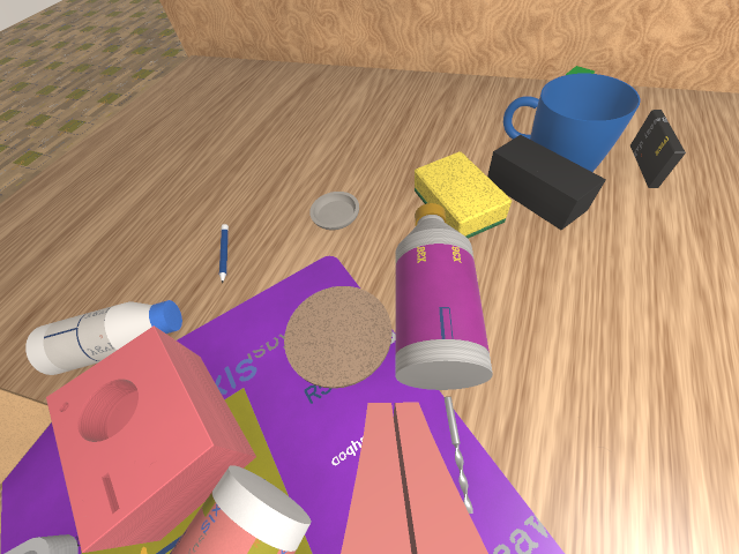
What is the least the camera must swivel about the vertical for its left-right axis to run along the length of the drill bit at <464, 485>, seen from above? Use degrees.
86 deg
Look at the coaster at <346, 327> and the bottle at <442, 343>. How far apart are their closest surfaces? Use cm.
1.5 centimetres
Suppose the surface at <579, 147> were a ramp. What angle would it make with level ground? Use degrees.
86 deg
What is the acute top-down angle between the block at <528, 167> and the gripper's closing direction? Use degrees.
55 deg
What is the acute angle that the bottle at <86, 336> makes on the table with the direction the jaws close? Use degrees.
14 deg
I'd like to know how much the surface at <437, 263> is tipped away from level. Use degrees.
1 deg
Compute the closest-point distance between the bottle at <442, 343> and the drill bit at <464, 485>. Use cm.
0.6 centimetres
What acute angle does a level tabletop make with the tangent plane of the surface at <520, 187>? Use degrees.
90 deg
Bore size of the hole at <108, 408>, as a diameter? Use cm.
4.0 centimetres
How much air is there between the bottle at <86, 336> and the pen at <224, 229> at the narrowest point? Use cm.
4.7 centimetres
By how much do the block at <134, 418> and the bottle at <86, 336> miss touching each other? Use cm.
2.6 centimetres
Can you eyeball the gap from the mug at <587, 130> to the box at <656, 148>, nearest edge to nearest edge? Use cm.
3.5 centimetres
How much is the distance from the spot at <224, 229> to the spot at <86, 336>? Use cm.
16.9 centimetres
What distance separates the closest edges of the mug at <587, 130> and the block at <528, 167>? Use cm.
0.7 centimetres
